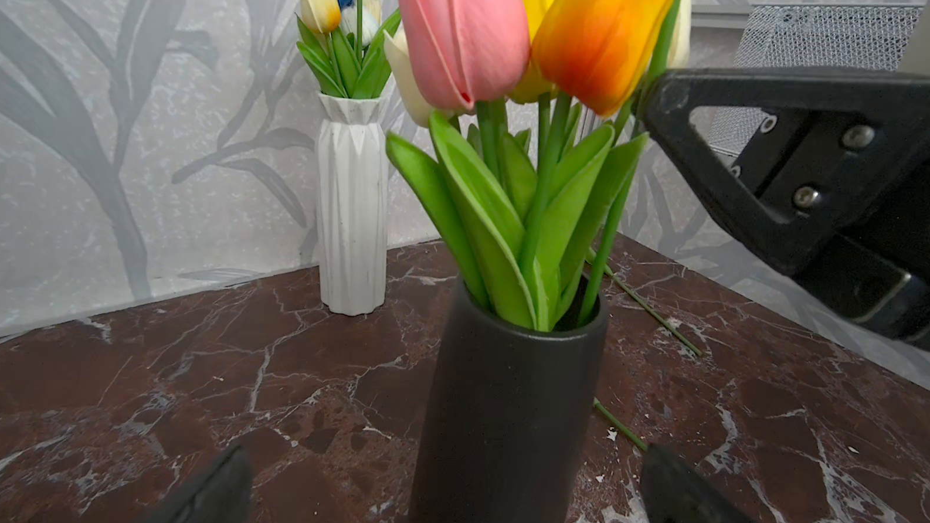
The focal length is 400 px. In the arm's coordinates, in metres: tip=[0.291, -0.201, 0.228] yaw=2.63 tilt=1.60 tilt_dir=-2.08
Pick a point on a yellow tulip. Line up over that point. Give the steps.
Yellow tulip: pixel (597, 34)
Spot straight below the gripper: below the picture
Gap right in the picture ~ 0.032 m
Gap up in the picture ~ 0.049 m
Picture right, in the arm's axes = (cos(yaw), sin(yaw)) = (cos(2.63), sin(2.63)) = (-0.872, 0.490)
Picture up, in the arm's axes = (-sin(yaw), cos(yaw)) = (-0.490, -0.872)
Move = gap right * picture right + gap up * picture up = 0.032 * (-0.872, 0.490) + 0.049 * (-0.490, -0.872) = (-0.052, -0.027) m
Goal = tip + move = (0.291, -0.201) + (-0.052, -0.027) = (0.239, -0.228) m
Distance to move = sqrt((-0.052)**2 + (-0.027)**2) = 0.059 m
Lined up already (within 0.02 m)? 0.059 >= 0.02, so no
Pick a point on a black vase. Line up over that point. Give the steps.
Black vase: pixel (515, 377)
Spot straight below the gripper: below the picture
Gap right in the picture ~ 0.032 m
Gap up in the picture ~ 0.058 m
Picture right, in the arm's axes = (cos(yaw), sin(yaw)) = (cos(2.63), sin(2.63)) = (-0.872, 0.490)
Picture up, in the arm's axes = (-sin(yaw), cos(yaw)) = (-0.490, -0.872)
Move = gap right * picture right + gap up * picture up = 0.032 * (-0.872, 0.490) + 0.058 * (-0.490, -0.872) = (-0.056, -0.035) m
Goal = tip + move = (0.291, -0.201) + (-0.056, -0.035) = (0.235, -0.236) m
Distance to move = sqrt((-0.056)**2 + (-0.035)**2) = 0.066 m
Lined up already (within 0.02 m)? 0.066 >= 0.02, so no
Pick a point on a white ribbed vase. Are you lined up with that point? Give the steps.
White ribbed vase: pixel (350, 139)
Spot straight below the gripper: below the picture
Gap right in the picture ~ -0.092 m
Gap up in the picture ~ 0.344 m
Picture right, in the arm's axes = (cos(yaw), sin(yaw)) = (cos(2.63), sin(2.63)) = (-0.872, 0.490)
Picture up, in the arm's axes = (-sin(yaw), cos(yaw)) = (-0.490, -0.872)
Move = gap right * picture right + gap up * picture up = -0.092 * (-0.872, 0.490) + 0.344 * (-0.490, -0.872) = (-0.088, -0.345) m
Goal = tip + move = (0.291, -0.201) + (-0.088, -0.345) = (0.203, -0.546) m
Distance to move = sqrt((-0.088)**2 + (-0.345)**2) = 0.356 m
Lined up (within 0.02 m)? 0.356 >= 0.02, so no
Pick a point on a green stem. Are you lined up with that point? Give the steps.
Green stem: pixel (632, 432)
Spot straight below the gripper: below the picture
Gap right in the picture ~ 0.204 m
Gap up in the picture ~ 0.205 m
Picture right, in the arm's axes = (cos(yaw), sin(yaw)) = (cos(2.63), sin(2.63)) = (-0.872, 0.490)
Picture up, in the arm's axes = (-sin(yaw), cos(yaw)) = (-0.490, -0.872)
Move = gap right * picture right + gap up * picture up = 0.204 * (-0.872, 0.490) + 0.205 * (-0.490, -0.872) = (-0.278, -0.079) m
Goal = tip + move = (0.291, -0.201) + (-0.278, -0.079) = (0.013, -0.280) m
Distance to move = sqrt((-0.278)**2 + (-0.079)**2) = 0.289 m
Lined up (within 0.02 m)? 0.289 >= 0.02, so no
